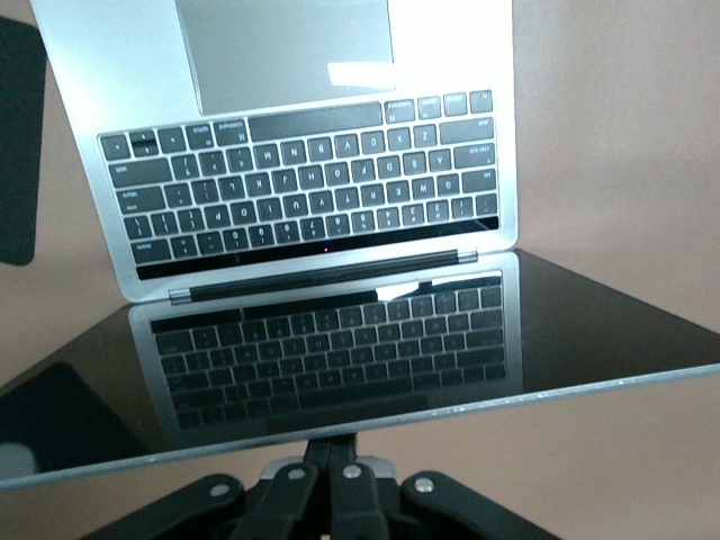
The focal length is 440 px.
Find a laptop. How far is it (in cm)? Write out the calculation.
Position in the image: (273, 145)
Endpoints: (80, 152), (514, 152)
Size in pixels = 514 - 80 = 434 px
Actual size ≈ 30.4 cm
Depth = focal length * actual size / size in pixels = 440 * 30.4 / 434 = 30.8 cm
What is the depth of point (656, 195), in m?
0.35
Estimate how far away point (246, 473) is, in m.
0.38
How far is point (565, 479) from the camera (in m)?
0.41
